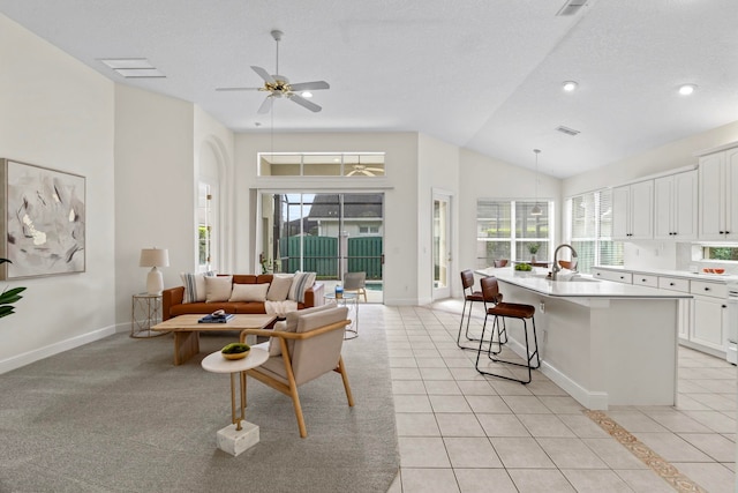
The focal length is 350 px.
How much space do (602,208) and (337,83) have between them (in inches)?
215

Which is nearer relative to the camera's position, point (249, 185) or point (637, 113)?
point (637, 113)

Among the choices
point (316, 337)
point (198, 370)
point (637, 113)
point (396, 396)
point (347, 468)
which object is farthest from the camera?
point (637, 113)

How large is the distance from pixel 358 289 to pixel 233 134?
3.99 meters

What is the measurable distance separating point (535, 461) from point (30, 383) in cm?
425

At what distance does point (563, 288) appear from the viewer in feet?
10.1

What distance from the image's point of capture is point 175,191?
17.3ft

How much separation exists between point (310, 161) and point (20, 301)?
477 cm

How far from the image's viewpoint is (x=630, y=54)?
360cm

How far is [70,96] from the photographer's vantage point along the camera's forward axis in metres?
4.16

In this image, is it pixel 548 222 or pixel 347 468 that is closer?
pixel 347 468

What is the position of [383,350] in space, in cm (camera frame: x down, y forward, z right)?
(126, 422, 17)

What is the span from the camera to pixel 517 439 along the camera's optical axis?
2.36 meters

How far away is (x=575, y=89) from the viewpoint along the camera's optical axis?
4.43 meters

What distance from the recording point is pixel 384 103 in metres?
5.48

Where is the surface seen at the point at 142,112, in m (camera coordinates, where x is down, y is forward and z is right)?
(-1.93, 5.03, -3.27)

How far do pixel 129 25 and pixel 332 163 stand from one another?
3910 millimetres

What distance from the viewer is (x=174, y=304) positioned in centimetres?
462

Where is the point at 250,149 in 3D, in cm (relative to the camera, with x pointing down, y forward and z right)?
(-193, 692, -235)

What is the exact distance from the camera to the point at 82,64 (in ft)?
14.1

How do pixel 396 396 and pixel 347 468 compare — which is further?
pixel 396 396

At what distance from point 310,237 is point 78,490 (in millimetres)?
7131

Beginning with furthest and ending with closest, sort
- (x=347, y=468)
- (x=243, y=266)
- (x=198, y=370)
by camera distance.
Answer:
(x=243, y=266)
(x=198, y=370)
(x=347, y=468)
